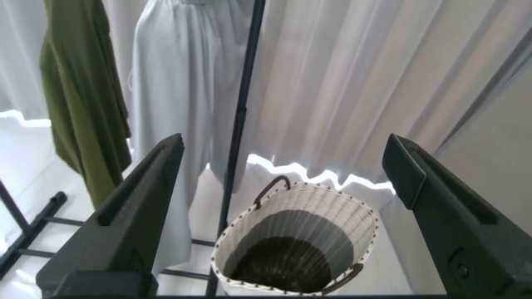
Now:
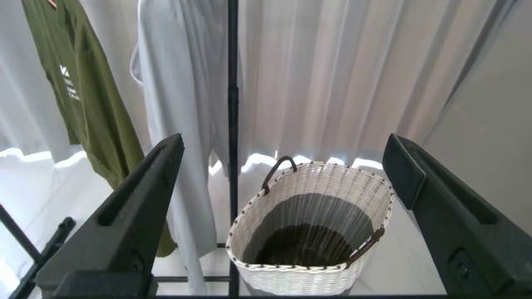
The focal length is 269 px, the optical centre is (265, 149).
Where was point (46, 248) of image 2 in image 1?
[36, 221]
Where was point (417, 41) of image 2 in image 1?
[430, 73]
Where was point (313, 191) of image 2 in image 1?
[303, 208]
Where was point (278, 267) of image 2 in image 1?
[256, 286]
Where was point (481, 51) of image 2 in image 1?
[490, 96]
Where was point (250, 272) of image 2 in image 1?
[230, 286]
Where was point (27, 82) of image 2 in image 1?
[36, 50]
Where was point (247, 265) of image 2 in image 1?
[228, 280]
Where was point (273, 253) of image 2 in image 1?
[254, 259]
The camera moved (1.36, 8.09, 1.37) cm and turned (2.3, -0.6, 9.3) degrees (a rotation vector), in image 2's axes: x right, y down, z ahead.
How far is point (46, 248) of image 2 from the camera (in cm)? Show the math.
Match in image 1: (36, 221)
Lens distortion: too large to triangulate
Depth by eye: about 102.3 cm
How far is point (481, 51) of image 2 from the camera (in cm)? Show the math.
Match in image 1: (490, 96)
Lens distortion: small
Corrected for the turn = (490, 96) rotated by (-2.3, 0.6, -9.3) degrees = (482, 71)
Disparity in y = 71 - 51 = 20 px
Pixels from centre = 71 - 149 = -78 px
Depth = (focal length * move down - pixels from centre * move ahead) / disparity = (269 * 8.09 - (-78) * 1.37) / 20 = (2176.21 - (-106.86)) / 20 = 2283.07 / 20 = 114.2 cm
